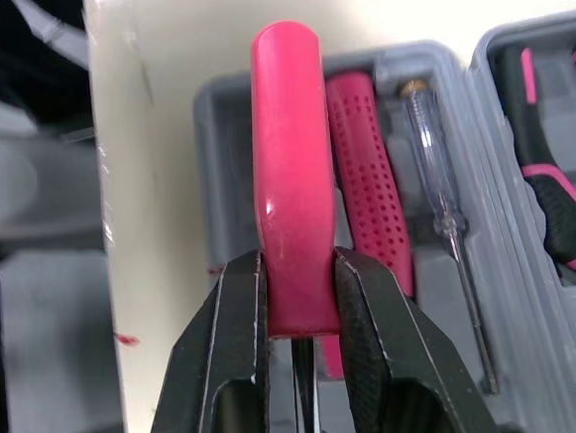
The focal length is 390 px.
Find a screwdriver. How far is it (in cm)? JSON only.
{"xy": [420, 108], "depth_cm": 16.5}
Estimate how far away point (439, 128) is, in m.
0.16
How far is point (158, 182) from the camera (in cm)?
18.7
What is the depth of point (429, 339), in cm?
6.2
